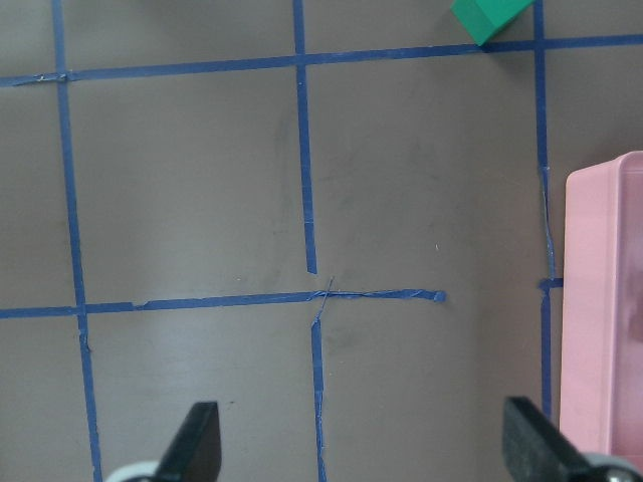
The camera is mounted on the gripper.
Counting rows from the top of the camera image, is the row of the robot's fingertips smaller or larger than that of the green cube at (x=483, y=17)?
larger
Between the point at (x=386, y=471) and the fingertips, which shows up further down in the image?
the point at (x=386, y=471)
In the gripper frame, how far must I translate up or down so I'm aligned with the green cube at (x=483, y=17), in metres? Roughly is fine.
0.23 metres up
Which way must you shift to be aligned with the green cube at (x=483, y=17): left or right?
right
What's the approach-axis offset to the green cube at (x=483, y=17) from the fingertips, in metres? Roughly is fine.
around 0.28 metres
